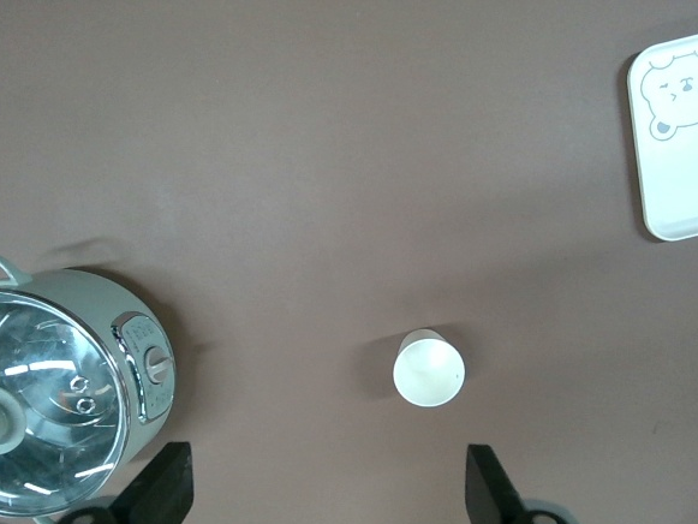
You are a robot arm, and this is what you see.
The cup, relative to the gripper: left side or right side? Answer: right
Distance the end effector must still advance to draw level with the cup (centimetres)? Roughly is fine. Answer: 34 cm
